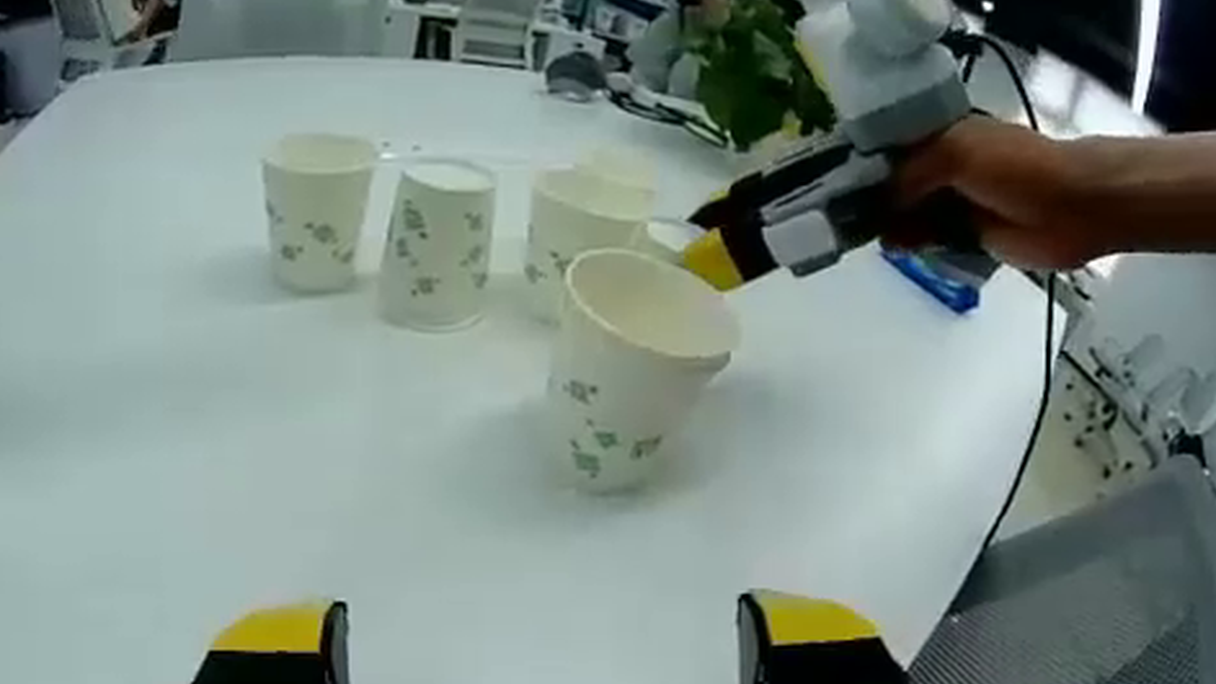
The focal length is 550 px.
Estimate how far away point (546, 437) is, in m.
0.271
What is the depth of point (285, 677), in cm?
7.2
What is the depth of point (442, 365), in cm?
29.6
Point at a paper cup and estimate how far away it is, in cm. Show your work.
Location: (435, 267)
Edges: (389, 240), (489, 251)
Apparent size = sqrt((489 - 389)^2 + (251 - 240)^2) = 101 px
True size ≈ 5.7 cm
Distance from the camera = focal length * true size / apparent size = 550 * 5.7 / 101 = 31.0 cm
